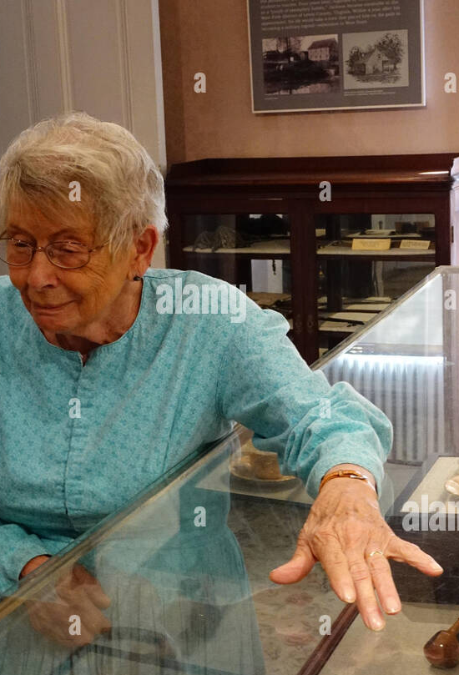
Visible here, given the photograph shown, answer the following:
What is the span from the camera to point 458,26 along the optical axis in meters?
4.59

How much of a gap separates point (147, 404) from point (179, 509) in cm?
32

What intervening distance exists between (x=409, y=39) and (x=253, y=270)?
46.6 inches

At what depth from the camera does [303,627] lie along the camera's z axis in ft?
3.74

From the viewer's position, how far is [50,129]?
1.59 m

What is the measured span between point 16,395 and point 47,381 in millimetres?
54

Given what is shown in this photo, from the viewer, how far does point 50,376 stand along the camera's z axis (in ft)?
5.65

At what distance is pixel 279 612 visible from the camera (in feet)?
3.82

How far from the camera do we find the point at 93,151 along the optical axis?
1.56 m

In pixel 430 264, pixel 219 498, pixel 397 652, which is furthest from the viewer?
pixel 430 264

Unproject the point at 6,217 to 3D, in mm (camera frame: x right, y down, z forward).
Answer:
(-321, -173, 1558)

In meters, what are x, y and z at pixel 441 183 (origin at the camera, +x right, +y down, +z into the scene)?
(0.82, -0.60, 4.24)

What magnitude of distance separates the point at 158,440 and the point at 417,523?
0.47m

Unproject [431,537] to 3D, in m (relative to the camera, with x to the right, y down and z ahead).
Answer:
(0.25, 0.24, 1.33)

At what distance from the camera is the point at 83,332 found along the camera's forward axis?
5.55 ft

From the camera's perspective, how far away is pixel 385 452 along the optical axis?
161 centimetres

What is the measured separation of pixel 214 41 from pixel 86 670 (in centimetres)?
431

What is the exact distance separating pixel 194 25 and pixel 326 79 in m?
0.70

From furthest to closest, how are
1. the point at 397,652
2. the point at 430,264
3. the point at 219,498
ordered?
the point at 430,264 > the point at 219,498 > the point at 397,652

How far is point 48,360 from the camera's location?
1.73 m

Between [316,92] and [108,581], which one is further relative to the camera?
[316,92]

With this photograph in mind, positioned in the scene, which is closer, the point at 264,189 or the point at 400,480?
the point at 400,480

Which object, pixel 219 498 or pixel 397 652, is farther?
pixel 219 498
